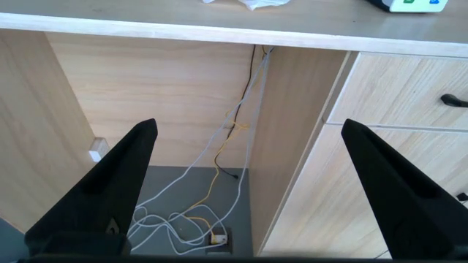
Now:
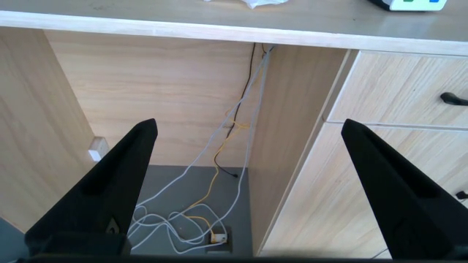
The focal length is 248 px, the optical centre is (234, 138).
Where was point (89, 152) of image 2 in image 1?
[89, 153]
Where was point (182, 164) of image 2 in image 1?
[182, 164]
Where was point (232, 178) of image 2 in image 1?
[233, 179]
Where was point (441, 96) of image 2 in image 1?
[441, 98]
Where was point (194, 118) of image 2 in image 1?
[194, 119]
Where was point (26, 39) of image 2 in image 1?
[27, 40]
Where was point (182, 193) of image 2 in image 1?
[182, 193]
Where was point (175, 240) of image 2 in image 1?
[175, 241]
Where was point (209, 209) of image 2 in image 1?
[209, 210]
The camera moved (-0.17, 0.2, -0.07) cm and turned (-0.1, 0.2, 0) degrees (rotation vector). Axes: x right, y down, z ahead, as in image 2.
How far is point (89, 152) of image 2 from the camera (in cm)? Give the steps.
In image 1: (89, 153)
Lens distortion: small
Corrected for the turn = (89, 153) rotated by (0.1, -0.2, 0) degrees = (88, 153)
Disparity in x = 88 - 89 = -1 px, too small to triangulate
Depth ≈ 106.7 cm
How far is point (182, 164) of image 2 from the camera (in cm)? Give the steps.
In image 1: (182, 164)
Lens distortion: small
Corrected for the turn = (182, 164) rotated by (0.1, -0.2, 0) degrees = (181, 164)
Disparity in x = 181 - 182 = -1 px, too small to triangulate
Depth ≈ 126.3 cm
